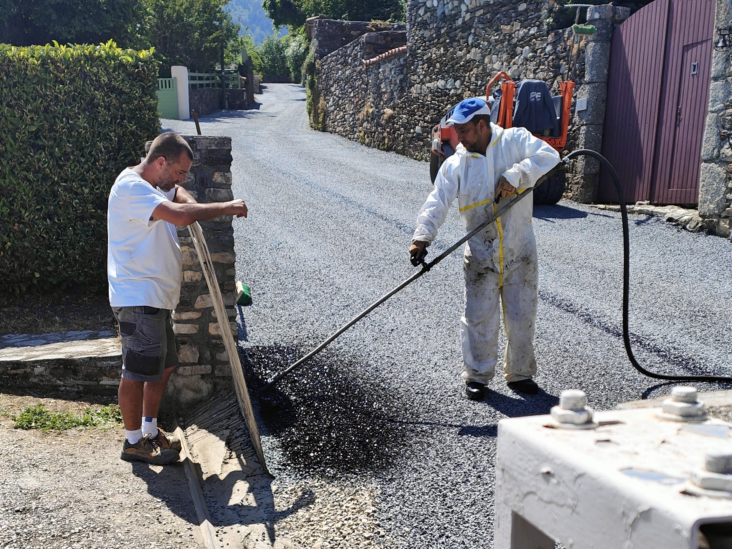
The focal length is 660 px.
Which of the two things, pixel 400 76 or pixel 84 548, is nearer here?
pixel 84 548

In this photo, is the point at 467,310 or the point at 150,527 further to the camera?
the point at 467,310

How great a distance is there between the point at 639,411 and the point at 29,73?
19.3ft

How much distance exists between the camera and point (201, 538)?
9.91ft

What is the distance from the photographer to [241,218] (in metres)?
9.08

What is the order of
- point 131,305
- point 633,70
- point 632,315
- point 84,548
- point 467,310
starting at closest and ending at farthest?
point 84,548 < point 131,305 < point 467,310 < point 632,315 < point 633,70

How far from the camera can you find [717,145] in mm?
8086

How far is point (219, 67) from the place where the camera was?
29672 millimetres

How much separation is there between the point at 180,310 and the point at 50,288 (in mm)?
2735

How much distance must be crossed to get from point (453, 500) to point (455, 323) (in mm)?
2576

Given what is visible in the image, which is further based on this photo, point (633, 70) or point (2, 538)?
point (633, 70)

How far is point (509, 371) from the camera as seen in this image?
172 inches

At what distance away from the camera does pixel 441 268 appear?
7.16 m

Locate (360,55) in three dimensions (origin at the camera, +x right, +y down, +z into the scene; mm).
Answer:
(-161, -5995, 18141)

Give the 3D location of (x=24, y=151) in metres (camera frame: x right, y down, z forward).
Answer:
(-3.03, -1.09, 5.87)

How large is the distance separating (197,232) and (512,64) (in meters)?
9.64

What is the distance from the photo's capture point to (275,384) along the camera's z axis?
4.59 m

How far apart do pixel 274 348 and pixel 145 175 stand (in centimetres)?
196

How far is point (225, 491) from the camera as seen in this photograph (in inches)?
139

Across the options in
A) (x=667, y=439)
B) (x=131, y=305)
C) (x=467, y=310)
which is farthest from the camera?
(x=467, y=310)

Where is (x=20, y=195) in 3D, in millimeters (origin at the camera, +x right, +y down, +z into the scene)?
(-3085, -705, 5910)

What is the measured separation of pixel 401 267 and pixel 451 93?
8.14 meters

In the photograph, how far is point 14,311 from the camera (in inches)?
242
